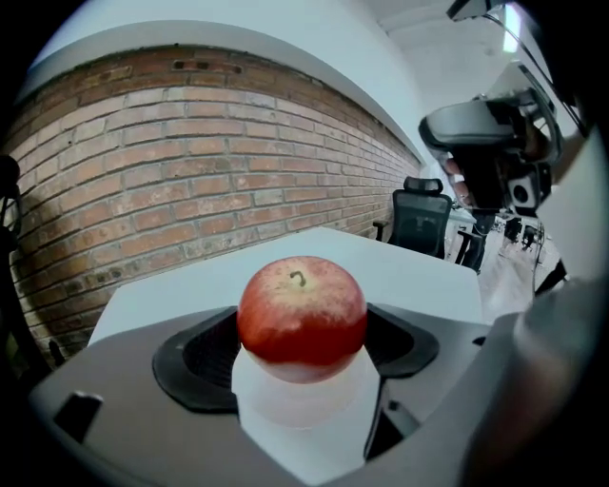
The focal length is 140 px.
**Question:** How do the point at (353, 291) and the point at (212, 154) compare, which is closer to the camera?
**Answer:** the point at (353, 291)

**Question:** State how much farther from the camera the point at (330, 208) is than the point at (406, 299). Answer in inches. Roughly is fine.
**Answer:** 18 inches

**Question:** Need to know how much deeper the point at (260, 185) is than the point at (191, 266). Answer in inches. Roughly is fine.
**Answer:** 4 inches

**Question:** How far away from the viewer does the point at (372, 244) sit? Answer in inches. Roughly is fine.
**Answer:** 17 inches

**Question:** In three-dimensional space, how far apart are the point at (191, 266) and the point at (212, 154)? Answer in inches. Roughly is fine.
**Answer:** 13 inches

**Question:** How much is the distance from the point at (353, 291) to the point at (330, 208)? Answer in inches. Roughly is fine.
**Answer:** 26 inches

